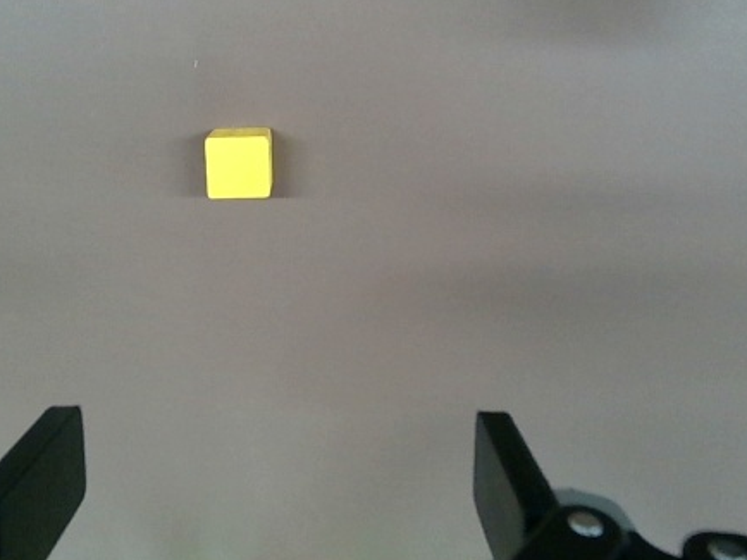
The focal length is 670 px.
**Looking at the yellow block at (240, 152), how wide is it?
A: 0.071 meters B: 0.050 meters**
B: 0.050 meters

**What depth does the camera see the yellow block at (240, 152) at?
A: 0.944 meters B: 1.710 meters C: 0.521 meters**
C: 0.521 meters

